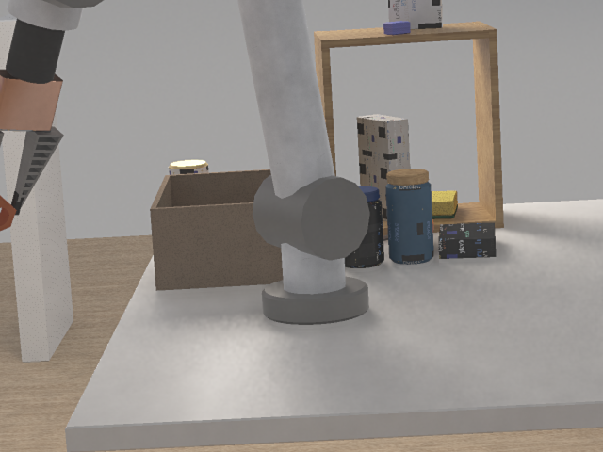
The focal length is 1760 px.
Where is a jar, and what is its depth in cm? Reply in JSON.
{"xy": [409, 217], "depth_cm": 260.3}
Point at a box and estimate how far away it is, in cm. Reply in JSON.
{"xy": [466, 240], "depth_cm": 263.7}
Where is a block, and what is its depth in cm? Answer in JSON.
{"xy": [397, 27], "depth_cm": 279.7}
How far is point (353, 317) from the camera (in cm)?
231.7
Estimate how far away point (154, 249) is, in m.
2.54
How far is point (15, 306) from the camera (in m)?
6.31
